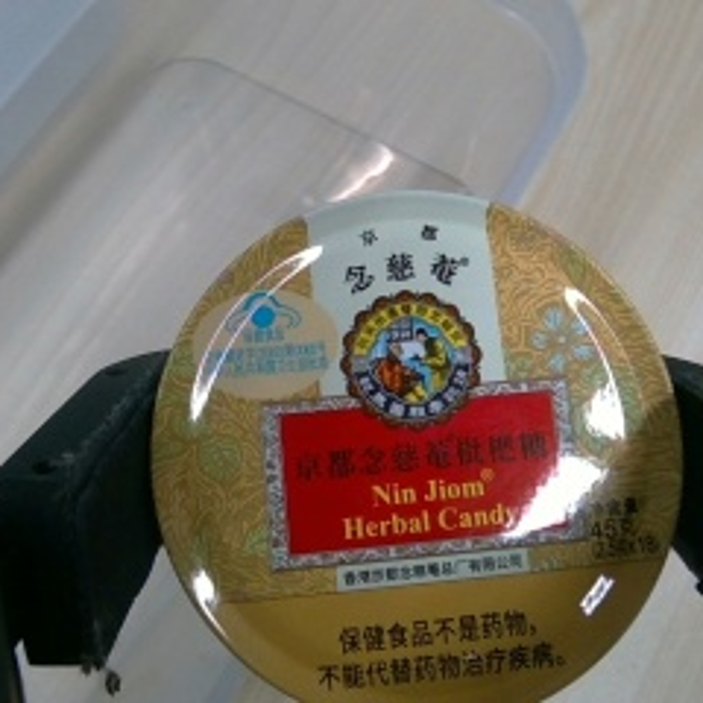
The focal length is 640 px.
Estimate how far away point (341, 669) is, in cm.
7.7
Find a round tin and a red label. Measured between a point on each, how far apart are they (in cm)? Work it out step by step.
Round tin: pixel (420, 434), depth ≈ 8.0 cm
Red label: pixel (388, 487), depth ≈ 7.9 cm
Gap across the image ≈ 0.8 cm
Depth gap = 8.0 - 7.9 = 0.1 cm
Total distance = √(gap across the image² + depth gap²) = √(0.8² + 0.1²) = 0.8 cm
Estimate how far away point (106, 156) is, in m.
0.281
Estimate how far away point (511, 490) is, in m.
0.080
